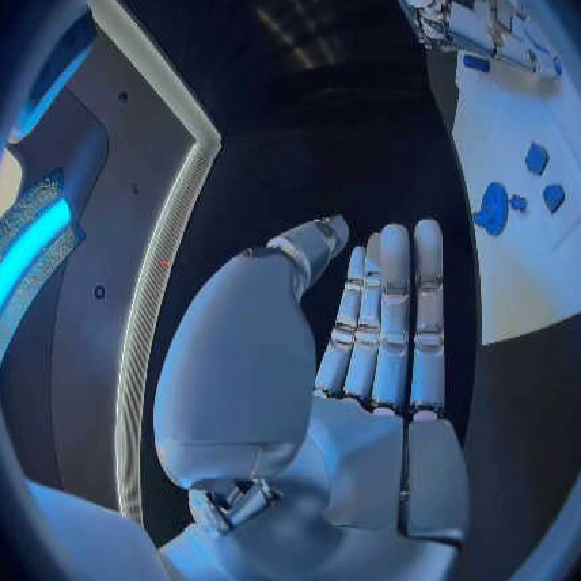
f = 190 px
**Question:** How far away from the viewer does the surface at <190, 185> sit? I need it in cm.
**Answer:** 148.1 cm.

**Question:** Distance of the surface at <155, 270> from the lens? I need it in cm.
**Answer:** About 127.8 cm.

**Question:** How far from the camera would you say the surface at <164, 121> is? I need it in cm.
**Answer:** About 121.6 cm from the camera.

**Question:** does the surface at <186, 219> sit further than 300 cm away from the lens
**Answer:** no

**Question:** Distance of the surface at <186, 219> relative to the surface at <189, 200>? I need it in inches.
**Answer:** 6.0 in

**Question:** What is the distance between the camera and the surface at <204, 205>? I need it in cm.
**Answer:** I'd estimate 136.8 cm.

